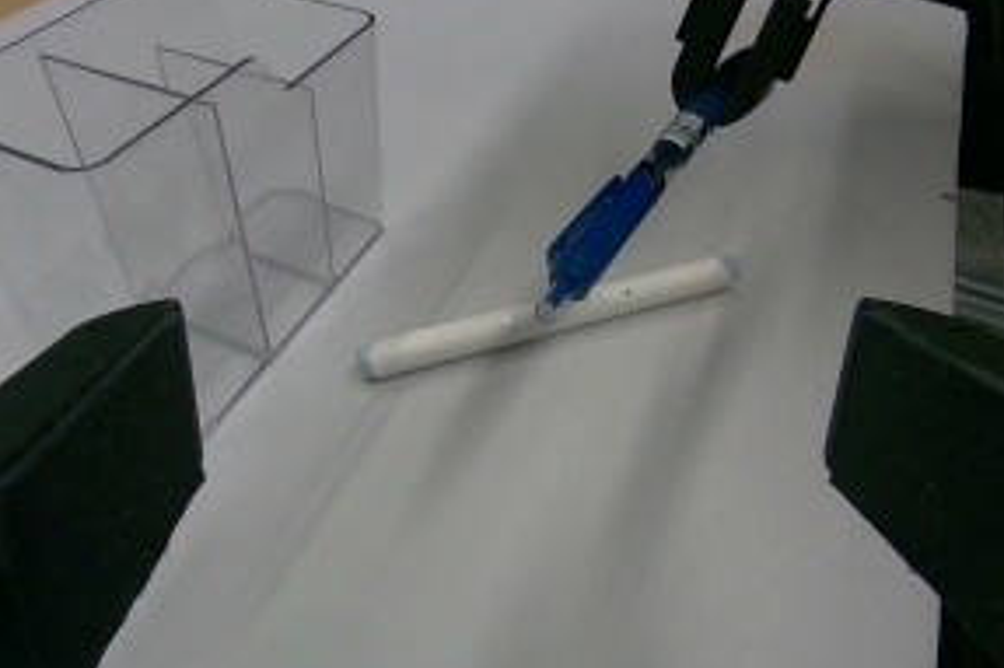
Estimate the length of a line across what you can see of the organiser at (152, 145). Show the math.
Actual size: about 12.9 cm
Opposite edges: (8, 292), (372, 84)
Size in pixels = sqrt((372 - 8)^2 + (292 - 84)^2) = 419 px
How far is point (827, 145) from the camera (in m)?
0.36
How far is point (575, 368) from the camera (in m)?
0.26
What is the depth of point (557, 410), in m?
0.25
